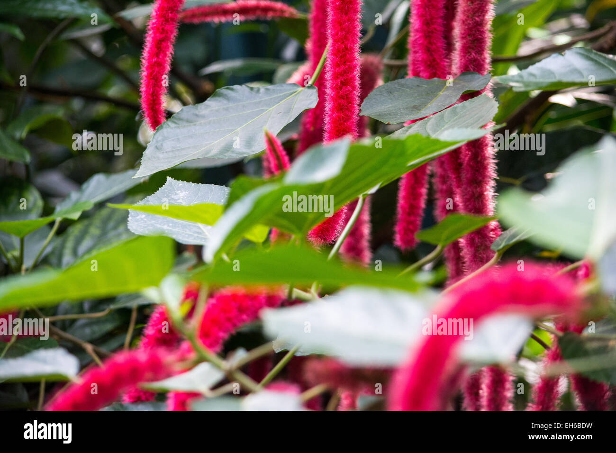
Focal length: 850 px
true distance the glossy green leaf located at <296, 269> to the dark green leaf located at <225, 125> (centimeters): 32.8
length estimate for the green leaf located at <326, 182> (centimeters): 19.5
the plant stem located at <347, 227> range from camera (centimeters): 62.0
deeper of the dark green leaf located at <225, 125> and the glossy green leaf located at <296, 269>: dark green leaf
the pink flower tassel located at <362, 222> depth from viewpoint (centimeters): 86.2
the green leaf located at <326, 182> distance from viewpoint (centimeters): 55.0
